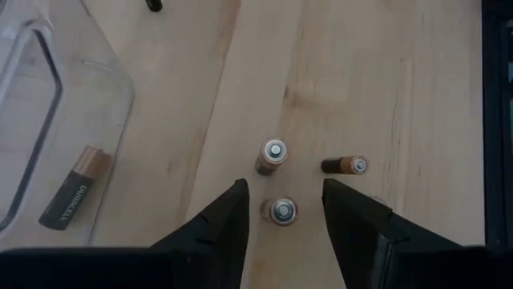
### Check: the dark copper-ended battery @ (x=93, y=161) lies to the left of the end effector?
yes

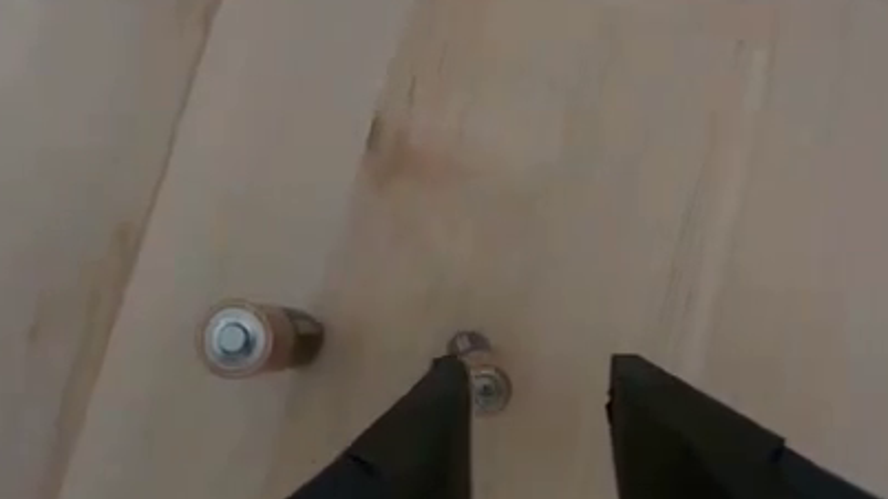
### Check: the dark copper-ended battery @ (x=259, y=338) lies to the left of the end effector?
yes

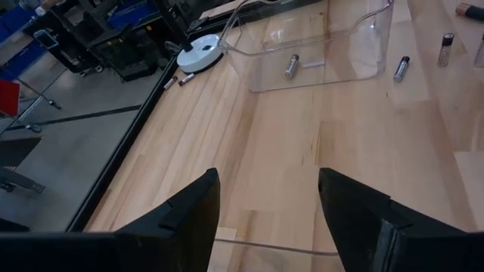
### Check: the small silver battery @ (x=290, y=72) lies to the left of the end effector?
no

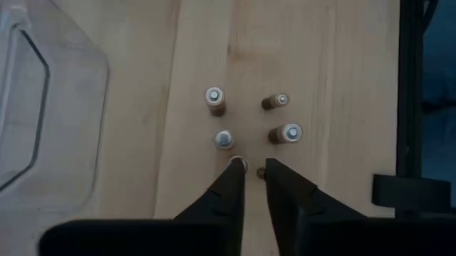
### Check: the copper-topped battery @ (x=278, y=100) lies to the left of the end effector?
no

